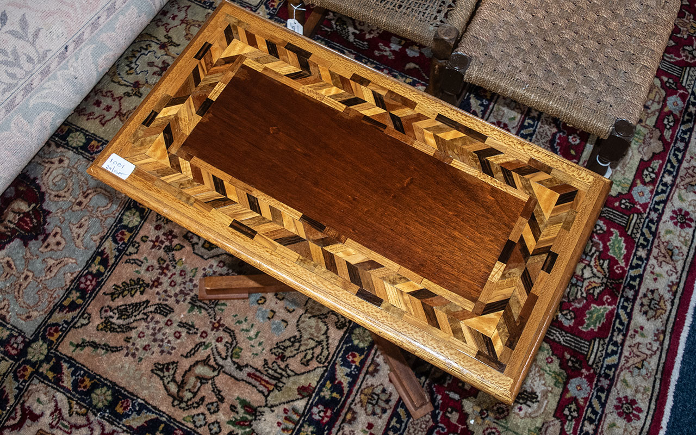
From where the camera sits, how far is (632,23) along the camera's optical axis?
1604 mm

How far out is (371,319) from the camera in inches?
46.4

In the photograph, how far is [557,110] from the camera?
1530 mm

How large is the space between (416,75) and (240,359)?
3.88 feet

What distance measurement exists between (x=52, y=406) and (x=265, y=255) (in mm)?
929

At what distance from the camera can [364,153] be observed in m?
1.32

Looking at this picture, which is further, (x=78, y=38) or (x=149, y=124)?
(x=78, y=38)

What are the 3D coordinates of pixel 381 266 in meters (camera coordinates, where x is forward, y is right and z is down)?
(1.22, 0.07, 0.11)

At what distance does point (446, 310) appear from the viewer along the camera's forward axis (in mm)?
1196

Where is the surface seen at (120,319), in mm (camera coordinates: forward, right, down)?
(1731, -707, 318)

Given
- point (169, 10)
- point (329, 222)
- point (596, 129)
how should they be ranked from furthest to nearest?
point (169, 10) → point (596, 129) → point (329, 222)

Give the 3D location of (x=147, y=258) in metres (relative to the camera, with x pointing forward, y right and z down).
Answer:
(1.80, -0.65, 0.13)

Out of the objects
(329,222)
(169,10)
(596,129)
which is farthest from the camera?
(169,10)

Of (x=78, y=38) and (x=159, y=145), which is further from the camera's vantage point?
(x=78, y=38)

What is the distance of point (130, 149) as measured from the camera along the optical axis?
1.30m

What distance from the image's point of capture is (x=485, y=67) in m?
1.57

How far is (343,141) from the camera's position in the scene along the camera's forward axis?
1330 mm

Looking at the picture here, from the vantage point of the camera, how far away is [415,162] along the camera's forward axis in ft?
4.32

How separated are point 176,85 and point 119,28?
0.70m

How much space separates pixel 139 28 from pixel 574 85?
1461 mm

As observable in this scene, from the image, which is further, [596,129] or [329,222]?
[596,129]

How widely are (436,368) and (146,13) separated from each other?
5.11 feet

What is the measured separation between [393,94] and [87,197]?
1.13m
